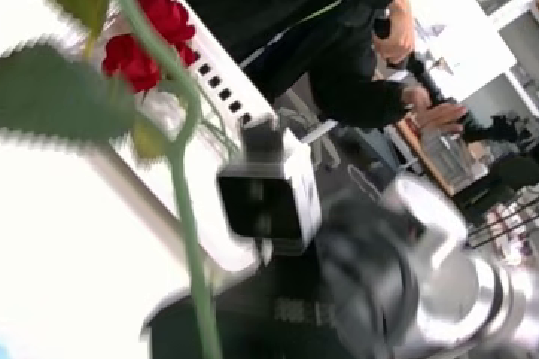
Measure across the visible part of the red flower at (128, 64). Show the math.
Actual size ~ 9.1 cm
Endpoints: (107, 43), (152, 88)
Apparent size = sqrt((152 - 107)**2 + (88 - 43)**2) = 64 px
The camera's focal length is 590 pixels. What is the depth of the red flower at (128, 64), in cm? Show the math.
Distance from the camera = focal length * actual size / apparent size = 590 * 9.1 / 64 = 83.9 cm
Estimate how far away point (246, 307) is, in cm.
26.8
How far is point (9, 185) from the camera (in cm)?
53.9
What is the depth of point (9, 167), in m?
0.552
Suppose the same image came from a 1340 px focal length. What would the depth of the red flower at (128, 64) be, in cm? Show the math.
Distance from the camera = focal length * actual size / apparent size = 1340 * 9.1 / 64 = 190.5 cm
